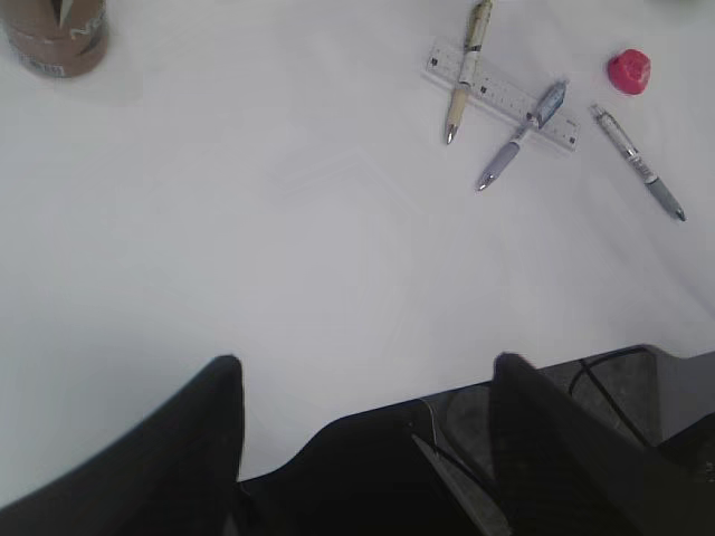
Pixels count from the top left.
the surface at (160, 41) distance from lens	38.6 centimeters.
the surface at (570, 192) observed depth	52.2 centimeters.
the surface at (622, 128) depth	56.0 centimeters.
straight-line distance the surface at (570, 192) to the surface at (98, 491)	51.4 centimeters.
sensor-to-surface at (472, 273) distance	46.7 centimeters.
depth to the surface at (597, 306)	51.9 centimeters.
